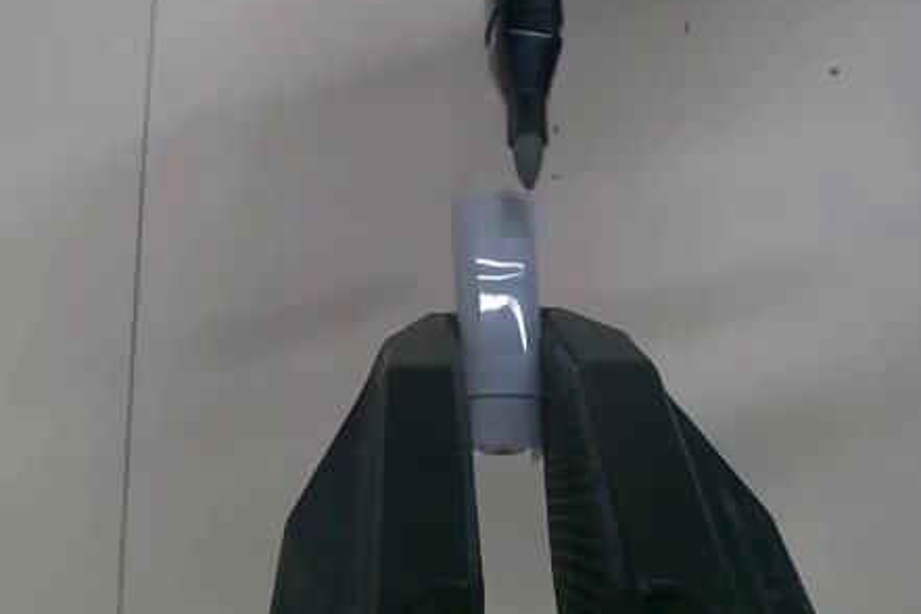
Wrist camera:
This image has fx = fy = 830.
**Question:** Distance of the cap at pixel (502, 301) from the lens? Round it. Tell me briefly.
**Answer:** The camera sees the cap at pixel (502, 301) at a depth of 4 in.

